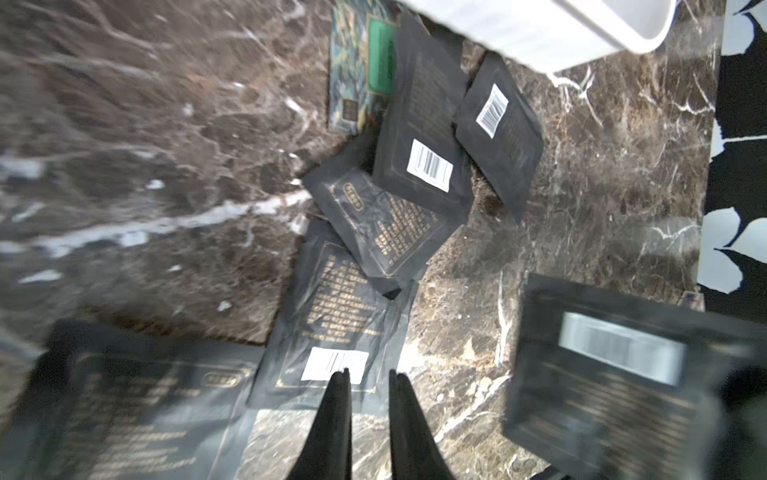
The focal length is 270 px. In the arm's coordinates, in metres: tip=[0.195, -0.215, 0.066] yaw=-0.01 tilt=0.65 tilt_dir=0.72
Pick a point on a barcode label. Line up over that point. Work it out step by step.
Barcode label: at (323, 361)
Where the gripper would land: (327, 331)
Error right in the image ≈ -0.002 m
Error up in the image ≈ -0.015 m
Image right, in the arm's axes = (cos(yaw), sin(yaw)) = (cos(-0.01), sin(-0.01)) = (1.000, -0.010)
Image up, in the arm's axes = (-sin(yaw), cos(yaw)) = (0.010, 1.000)
Move = error right × image right + error up × image up = -0.002 × (1.000, -0.010) + (-0.015) × (0.010, 1.000) = (-0.002, -0.015) m
New position = tip + move = (0.195, -0.215) + (-0.002, -0.015) = (0.193, -0.230) m
Length of the move = √((-0.002)² + (-0.015)²) = 0.015 m
Lined up already (within 0.02 m)? 0.015 < 0.02, so yes
